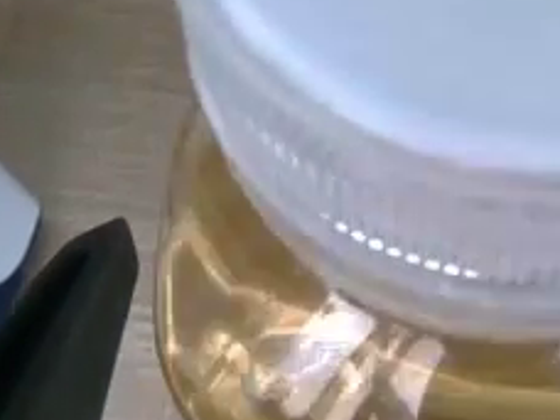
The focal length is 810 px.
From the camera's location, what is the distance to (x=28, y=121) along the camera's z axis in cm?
25.6

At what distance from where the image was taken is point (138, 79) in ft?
0.861

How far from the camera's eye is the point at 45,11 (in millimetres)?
279

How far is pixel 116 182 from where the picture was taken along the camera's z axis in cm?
24.3

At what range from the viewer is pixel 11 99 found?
0.260 metres

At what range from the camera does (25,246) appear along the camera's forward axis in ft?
0.728

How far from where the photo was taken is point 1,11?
0.279 meters
